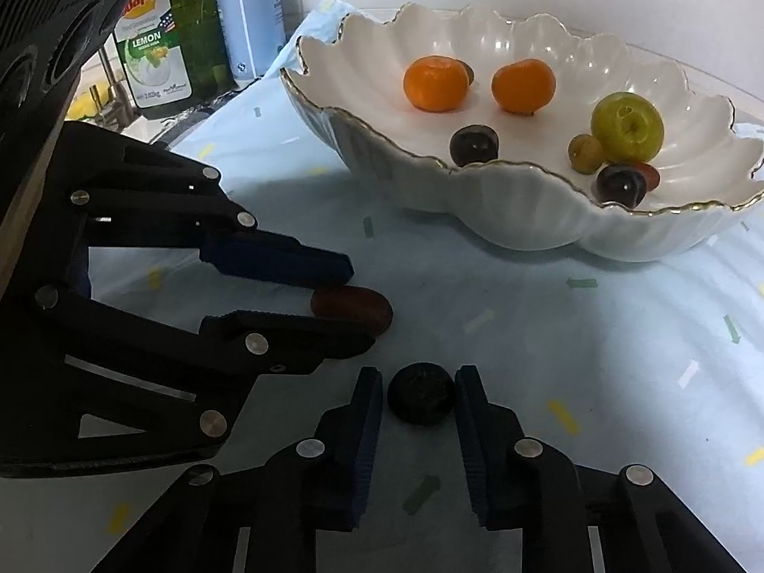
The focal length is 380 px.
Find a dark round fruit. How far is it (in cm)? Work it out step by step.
Position in the image: (420, 395)
Edge pixels: (416, 426), (425, 362)
Size in pixels = sqrt((425 - 416)**2 + (426 - 362)**2) = 65 px
Real size ~ 2.2 cm
Distance from the camera = focal length * real size / size in pixels = 380 * 2.2 / 65 = 12.9 cm
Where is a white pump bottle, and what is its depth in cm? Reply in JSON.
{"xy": [247, 2], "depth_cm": 23.8}
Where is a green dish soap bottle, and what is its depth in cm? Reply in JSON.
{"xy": [168, 9], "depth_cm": 20.8}
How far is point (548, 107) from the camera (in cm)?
25.5
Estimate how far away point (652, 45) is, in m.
0.263
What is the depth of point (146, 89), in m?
0.263
